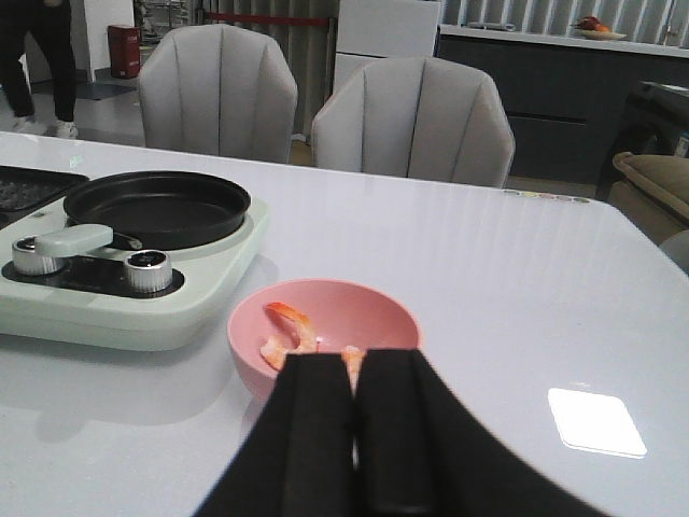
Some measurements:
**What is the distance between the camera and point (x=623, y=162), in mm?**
1567 mm

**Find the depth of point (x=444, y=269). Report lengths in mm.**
591 mm

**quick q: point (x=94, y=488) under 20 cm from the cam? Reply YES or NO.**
NO

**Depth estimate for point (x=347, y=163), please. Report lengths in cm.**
131.0 cm

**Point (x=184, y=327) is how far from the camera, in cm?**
37.5 cm

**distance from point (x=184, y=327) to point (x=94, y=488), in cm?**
11.2 cm

